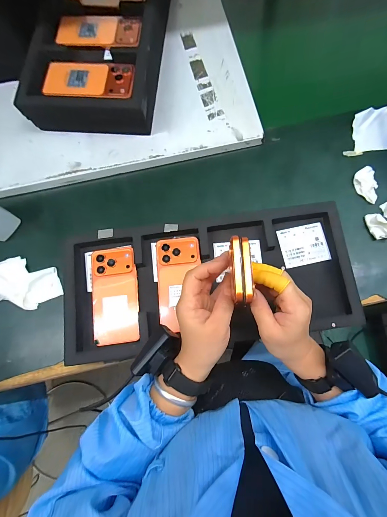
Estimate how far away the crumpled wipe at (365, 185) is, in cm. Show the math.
Edges: (363, 167), (373, 204)
Actual span across the view ≈ 7.5 cm
Span in pixels = √((373 − 363)² + (204 − 167)²) = 38 px
Focal length ≈ 250 px
Depth = focal length × actual span ÷ span in pixels = 250 × 7.5 ÷ 38 = 49.3 cm
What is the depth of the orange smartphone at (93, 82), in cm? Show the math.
Edges: (44, 79), (133, 82)
Actual span across the view ≈ 16.3 cm
Span in pixels = √((133 − 44)² + (82 − 79)²) = 89 px
Depth = focal length × actual span ÷ span in pixels = 250 × 16.3 ÷ 89 = 45.8 cm
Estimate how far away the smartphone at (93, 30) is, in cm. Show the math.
Edges: (57, 30), (140, 34)
Actual span across the view ≈ 16.1 cm
Span in pixels = √((140 − 57)² + (34 − 30)²) = 83 px
Depth = focal length × actual span ÷ span in pixels = 250 × 16.1 ÷ 83 = 48.5 cm
